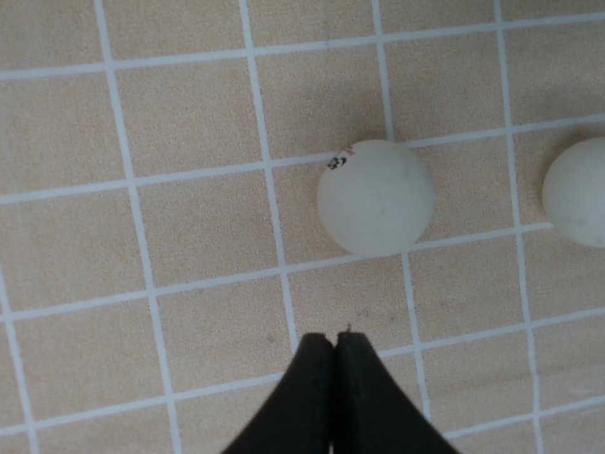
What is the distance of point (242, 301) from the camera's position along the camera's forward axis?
20.7 centimetres

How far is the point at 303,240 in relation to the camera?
0.686 ft

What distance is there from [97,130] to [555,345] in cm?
19.3

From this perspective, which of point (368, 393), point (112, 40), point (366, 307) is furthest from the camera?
point (366, 307)

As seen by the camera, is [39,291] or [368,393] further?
[39,291]

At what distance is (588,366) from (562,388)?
1.5 cm

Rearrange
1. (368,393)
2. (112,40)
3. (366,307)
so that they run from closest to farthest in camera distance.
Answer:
(368,393), (112,40), (366,307)

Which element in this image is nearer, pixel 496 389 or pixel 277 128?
pixel 277 128

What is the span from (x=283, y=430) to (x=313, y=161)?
13.9cm

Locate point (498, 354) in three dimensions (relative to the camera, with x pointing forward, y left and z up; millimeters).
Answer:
(225, -79, -51)

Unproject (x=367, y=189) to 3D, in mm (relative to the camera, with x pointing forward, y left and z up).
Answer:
(176, -20, 12)

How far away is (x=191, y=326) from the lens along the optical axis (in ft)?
0.673

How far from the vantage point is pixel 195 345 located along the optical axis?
20.6 centimetres

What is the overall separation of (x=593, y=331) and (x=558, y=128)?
8.5 cm

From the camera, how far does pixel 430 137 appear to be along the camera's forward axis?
0.214 metres

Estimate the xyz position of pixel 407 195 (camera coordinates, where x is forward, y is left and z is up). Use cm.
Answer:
(17.6, -3.3, 1.0)

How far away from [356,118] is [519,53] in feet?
0.226

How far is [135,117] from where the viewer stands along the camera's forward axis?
19.7 cm

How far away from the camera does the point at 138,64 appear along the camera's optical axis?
19.5 cm

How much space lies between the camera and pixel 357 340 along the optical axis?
0.110 meters

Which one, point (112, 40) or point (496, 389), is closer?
point (112, 40)

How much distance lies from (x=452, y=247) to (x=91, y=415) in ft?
0.477

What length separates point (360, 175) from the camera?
0.177 metres
